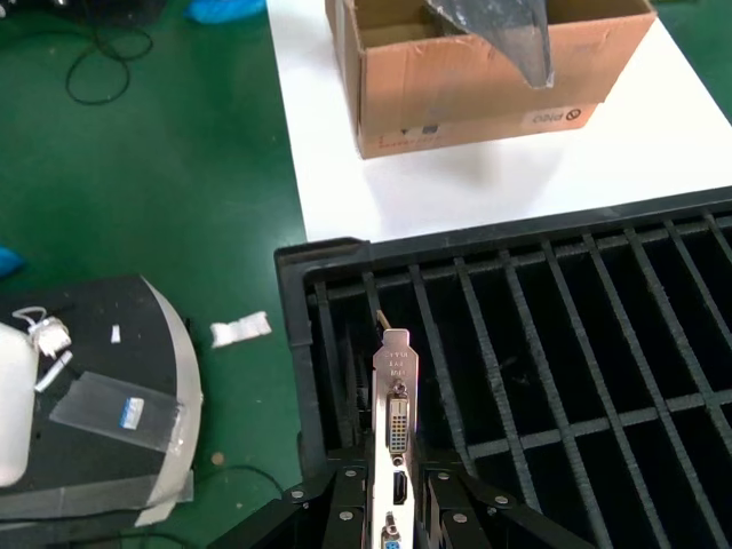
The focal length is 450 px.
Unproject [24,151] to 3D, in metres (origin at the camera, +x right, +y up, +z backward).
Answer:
(-1.064, 0.390, -1.370)

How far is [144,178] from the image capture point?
52.82 inches

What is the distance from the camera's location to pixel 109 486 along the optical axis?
2.629 ft

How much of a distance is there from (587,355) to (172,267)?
1.140 metres

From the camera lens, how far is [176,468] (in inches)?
33.61

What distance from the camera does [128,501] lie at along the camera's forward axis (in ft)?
2.601

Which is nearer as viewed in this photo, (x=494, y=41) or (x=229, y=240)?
(x=494, y=41)

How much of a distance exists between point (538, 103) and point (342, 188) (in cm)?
25.5

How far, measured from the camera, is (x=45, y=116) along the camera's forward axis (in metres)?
1.426

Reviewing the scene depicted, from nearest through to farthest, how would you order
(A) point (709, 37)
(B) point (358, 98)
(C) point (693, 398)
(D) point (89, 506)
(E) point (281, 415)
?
1. (C) point (693, 398)
2. (B) point (358, 98)
3. (D) point (89, 506)
4. (E) point (281, 415)
5. (A) point (709, 37)

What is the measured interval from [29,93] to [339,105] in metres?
1.429

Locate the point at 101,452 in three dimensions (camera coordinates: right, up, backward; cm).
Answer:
(-49.8, -32.6, -82.6)

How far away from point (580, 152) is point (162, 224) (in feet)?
3.661

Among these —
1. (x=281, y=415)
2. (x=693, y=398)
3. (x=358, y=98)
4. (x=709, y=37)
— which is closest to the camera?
(x=693, y=398)

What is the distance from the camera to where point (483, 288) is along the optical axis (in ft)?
1.254

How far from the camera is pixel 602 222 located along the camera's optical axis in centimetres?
36.7

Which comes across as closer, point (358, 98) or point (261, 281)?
point (358, 98)

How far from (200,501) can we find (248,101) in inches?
46.77

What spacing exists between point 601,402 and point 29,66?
1946mm

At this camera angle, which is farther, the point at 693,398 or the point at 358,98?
the point at 358,98

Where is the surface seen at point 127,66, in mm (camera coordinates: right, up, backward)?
(-825, 721, -1518)

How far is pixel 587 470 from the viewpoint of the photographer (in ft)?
1.128

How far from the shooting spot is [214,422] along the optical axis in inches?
42.57
